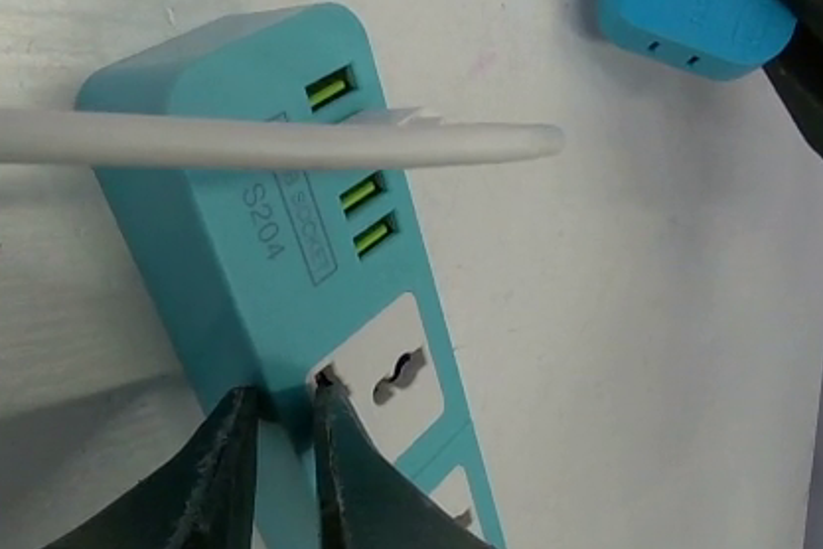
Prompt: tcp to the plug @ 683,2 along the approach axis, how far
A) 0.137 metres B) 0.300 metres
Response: A) 0.137 metres

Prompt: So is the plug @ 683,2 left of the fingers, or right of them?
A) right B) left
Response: A) right

